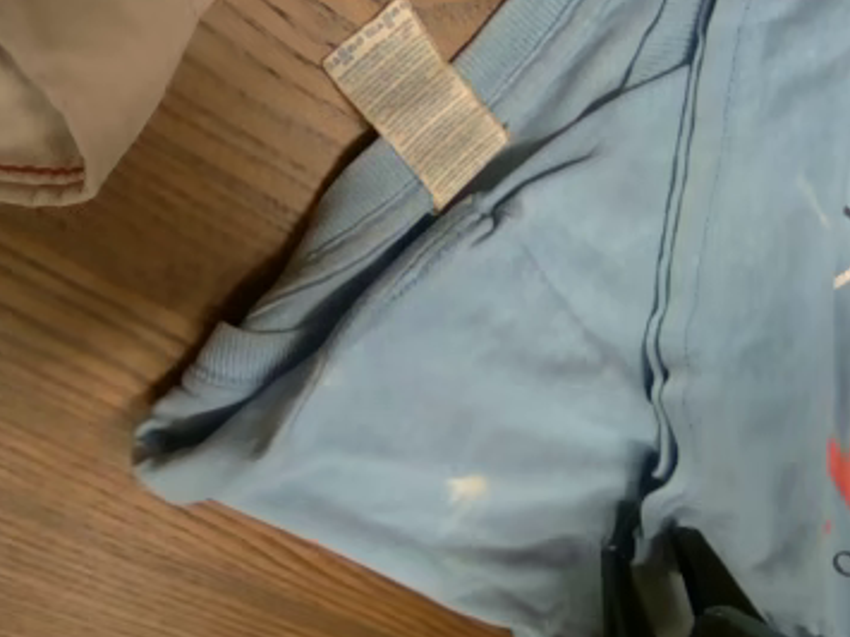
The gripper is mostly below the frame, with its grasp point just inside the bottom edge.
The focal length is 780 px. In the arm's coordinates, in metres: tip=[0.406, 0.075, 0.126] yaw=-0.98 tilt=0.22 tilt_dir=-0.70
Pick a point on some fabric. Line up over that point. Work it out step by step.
Fabric: at (731, 317)
Where the gripper would land: (215, 299)
Error right in the picture ~ 0.161 m
Error up in the picture ~ -0.013 m
Picture right, in the arm's axes = (cos(yaw), sin(yaw)) = (cos(-0.98), sin(-0.98)) = (0.557, -0.830)
Picture up, in the arm's axes = (-sin(yaw), cos(yaw)) = (0.830, 0.557)
Move = error right * picture right + error up * picture up = 0.161 * (0.557, -0.830) + (-0.013) * (0.830, 0.557) = (0.079, -0.141) m
New position = tip + move = (0.406, 0.075) + (0.079, -0.141) = (0.485, -0.066) m
Distance to move = sqrt(0.079**2 + (-0.141)**2) = 0.162 m
Lined up before moving (within 0.02 m)? 0.162 >= 0.02, so no
